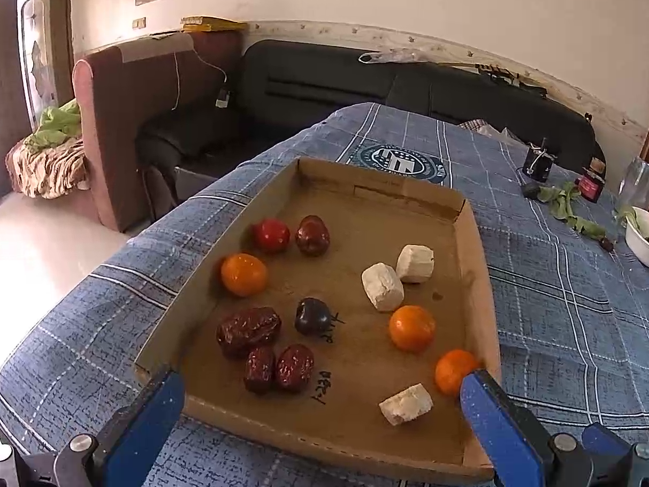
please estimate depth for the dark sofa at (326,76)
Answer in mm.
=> approximately 1317 millimeters
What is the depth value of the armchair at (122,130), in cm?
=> approximately 114.9 centimeters
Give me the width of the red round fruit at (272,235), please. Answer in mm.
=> approximately 31 millimeters
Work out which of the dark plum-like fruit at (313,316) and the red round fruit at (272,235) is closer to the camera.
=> the dark plum-like fruit
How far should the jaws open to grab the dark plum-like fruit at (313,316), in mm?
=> approximately 25 millimeters
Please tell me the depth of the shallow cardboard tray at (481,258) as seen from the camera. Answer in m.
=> approximately 0.260 meters
